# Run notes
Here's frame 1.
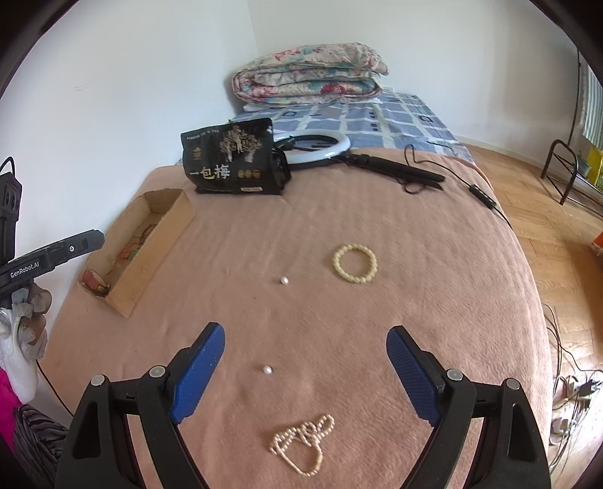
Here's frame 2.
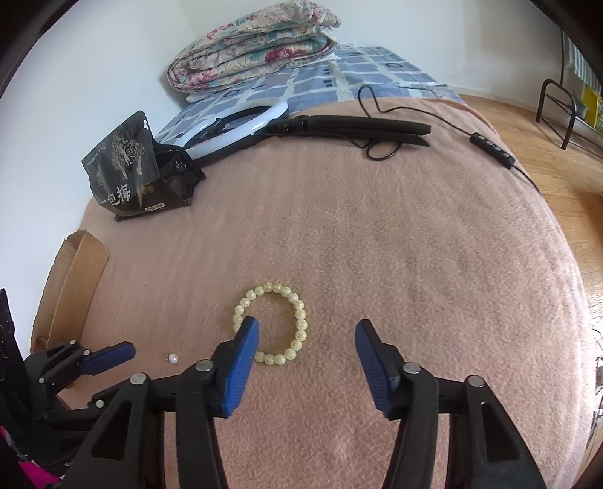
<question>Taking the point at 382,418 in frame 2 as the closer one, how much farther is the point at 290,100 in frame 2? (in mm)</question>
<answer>322mm</answer>
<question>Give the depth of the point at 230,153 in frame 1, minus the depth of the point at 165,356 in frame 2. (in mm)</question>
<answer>234mm</answer>
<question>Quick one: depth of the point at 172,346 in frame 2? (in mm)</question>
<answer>176mm</answer>
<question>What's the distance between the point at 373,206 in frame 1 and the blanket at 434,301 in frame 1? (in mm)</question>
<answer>196mm</answer>
